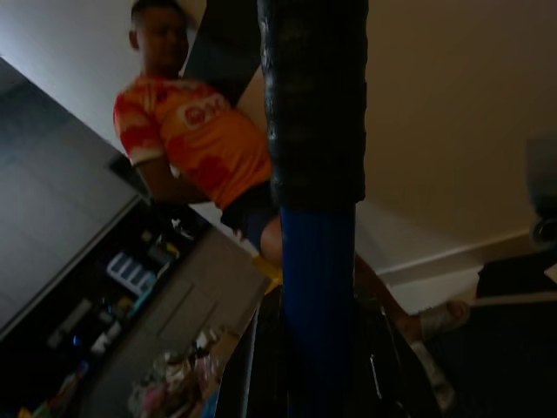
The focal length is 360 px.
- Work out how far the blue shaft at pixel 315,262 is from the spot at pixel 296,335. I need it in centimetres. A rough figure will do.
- Straight line: 2 centimetres.
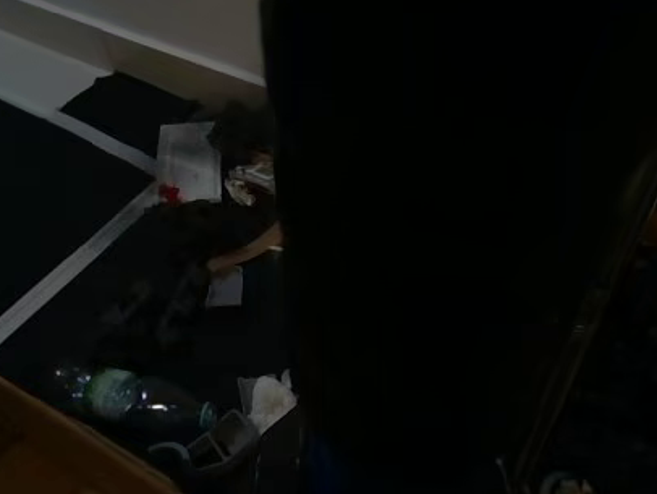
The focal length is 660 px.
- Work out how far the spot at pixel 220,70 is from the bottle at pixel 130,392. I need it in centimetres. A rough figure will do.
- Straight line: 56 centimetres.
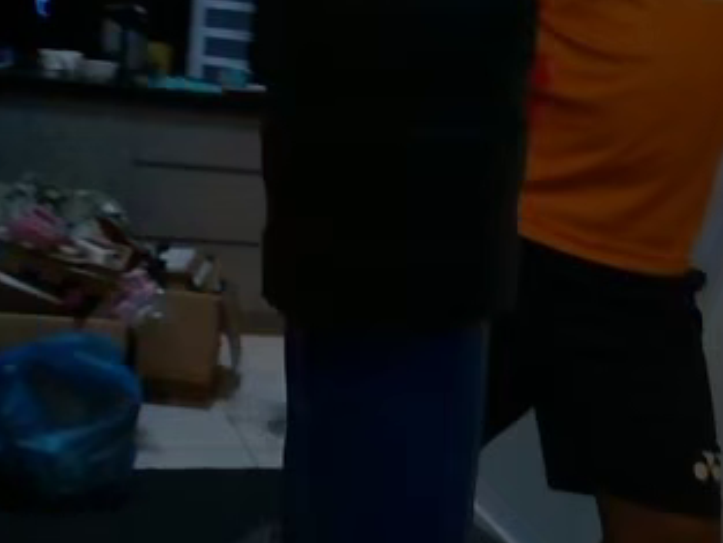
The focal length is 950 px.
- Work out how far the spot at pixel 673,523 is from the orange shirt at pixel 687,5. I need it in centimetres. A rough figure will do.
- Straight line: 55 centimetres.
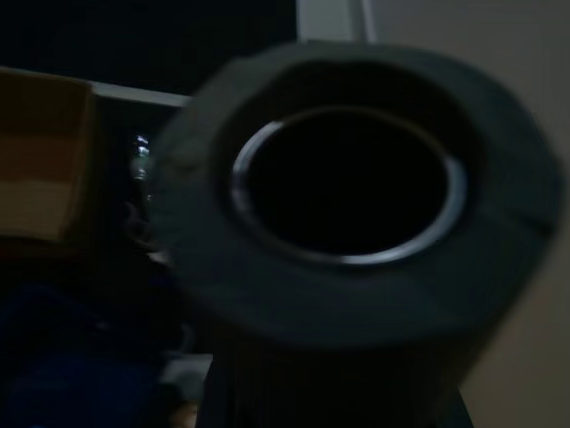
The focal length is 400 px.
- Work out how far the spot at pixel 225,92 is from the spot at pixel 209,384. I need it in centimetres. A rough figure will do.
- Straight line: 5 centimetres.
